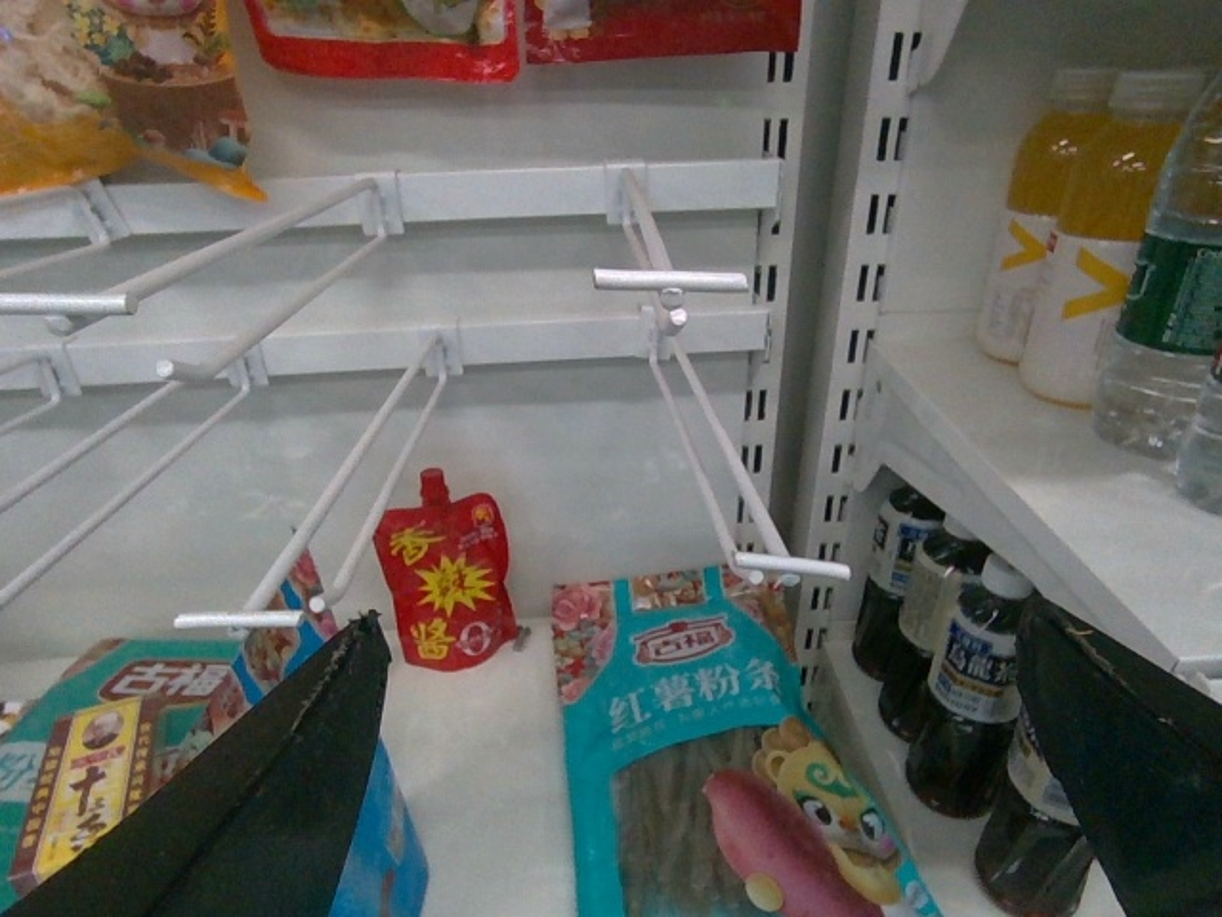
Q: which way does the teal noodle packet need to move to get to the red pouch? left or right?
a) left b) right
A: a) left
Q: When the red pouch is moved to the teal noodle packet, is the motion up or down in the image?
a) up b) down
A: b) down
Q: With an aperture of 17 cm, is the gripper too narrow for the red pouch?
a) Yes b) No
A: b) No
